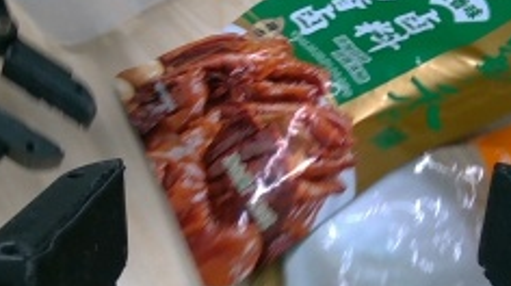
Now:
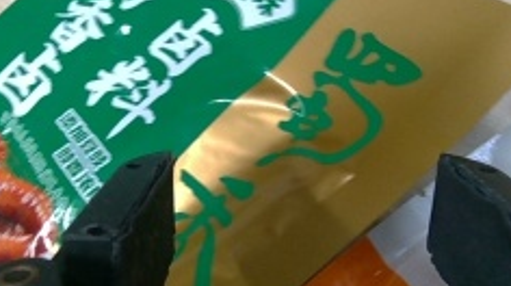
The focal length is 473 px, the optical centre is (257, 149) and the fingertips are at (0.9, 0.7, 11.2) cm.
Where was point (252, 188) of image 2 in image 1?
[459, 88]
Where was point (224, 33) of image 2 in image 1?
[442, 21]
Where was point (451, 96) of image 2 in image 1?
out of view
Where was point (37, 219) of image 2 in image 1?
[319, 80]
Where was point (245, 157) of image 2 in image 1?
[453, 77]
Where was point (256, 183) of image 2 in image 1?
[462, 86]
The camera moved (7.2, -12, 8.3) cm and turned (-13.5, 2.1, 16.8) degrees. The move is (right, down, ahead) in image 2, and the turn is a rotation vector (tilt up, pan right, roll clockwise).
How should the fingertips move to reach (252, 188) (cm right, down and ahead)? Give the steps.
In image 1: (459, 88)
Lens distortion: small
Corrected for the turn = (459, 88) rotated by (13.5, -2.1, -16.8) degrees = (409, -86)
Disparity in y = -86 − 188 = -274 px
Pixels from centre = -86 − 149 = -235 px
Depth = (focal length × move down − pixels from centre × move ahead) / disparity = (473 × (-12) − (-235) × 8.3) / (-274) = (-5676 − (-1950.5)) / (-274) = -3725.5 / (-274) = 13.6 cm
Right of the camera = (x − centre x) × depth / focal length = (252 − 257) × 13.6 / 473 = -0.1 cm
Down from the camera = (y − centre y) × depth / focal length = (188 − 149) × 13.6 / 473 = 1.1 cm
From the fingertips = (right, down, depth) − fingertips = (-0.1, 1.1, 13.6) − (0.9, 0.7, 11.2) = (-1.0, 0.4, 2.4) cm
Is that point where the fingertips would close? no
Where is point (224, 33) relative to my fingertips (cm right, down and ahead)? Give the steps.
In image 1: (442, 21)
Lens distortion: small
Corrected for the turn = (442, 21) rotated by (13.5, -2.1, -16.8) degrees = (376, -158)
Disparity in y = -158 − 33 = -191 px
Pixels from centre = -158 − 149 = -307 px
Depth = (focal length × move down − pixels from centre × move ahead) / disparity = (473 × (-12) − (-307) × 8.3) / (-191) = (-5676 − (-2548.1)) / (-191) = -3127.9 / (-191) = 16.4 cm
Right of the camera = (x − centre x) × depth / focal length = (224 − 257) × 16.4 / 473 = -1.1 cm
Down from the camera = (y − centre y) × depth / focal length = (33 − 149) × 16.4 / 473 = -4.0 cm
From the fingertips = (right, down, depth) − fingertips = (-1.1, -4.0, 16.4) − (0.9, 0.7, 11.2) = (-2.0, -4.7, 5.2) cm
Is that point where the fingertips would close? no
